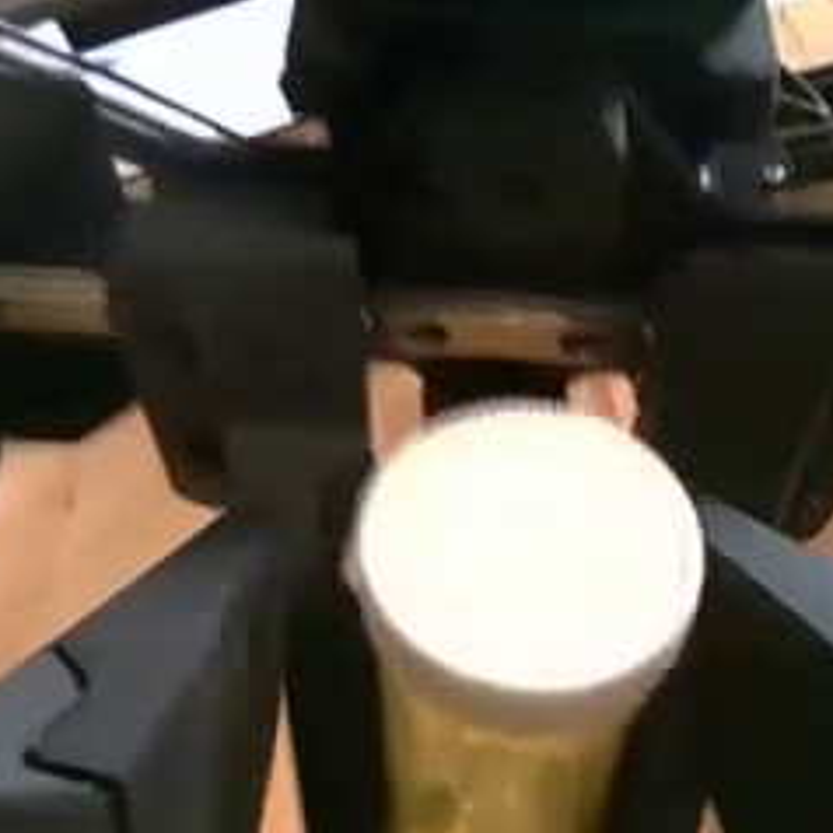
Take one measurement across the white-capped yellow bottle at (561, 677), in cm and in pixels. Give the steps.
Actual size ≈ 2.3 cm
Endpoints: (387, 702), (671, 662)
Size in pixels = √((671 − 387)² + (702 − 662)²) = 287 px
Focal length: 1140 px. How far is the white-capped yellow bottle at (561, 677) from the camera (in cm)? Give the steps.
Distance = focal length × actual size ÷ size in pixels = 1140 × 2.3 ÷ 287 = 9.1 cm
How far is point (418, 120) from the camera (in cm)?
13.9
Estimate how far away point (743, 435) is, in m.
0.133
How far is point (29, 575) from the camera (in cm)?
52.0
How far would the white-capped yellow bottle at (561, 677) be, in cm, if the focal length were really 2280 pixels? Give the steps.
Distance = focal length × actual size ÷ size in pixels = 2280 × 2.3 ÷ 287 = 18.3 cm
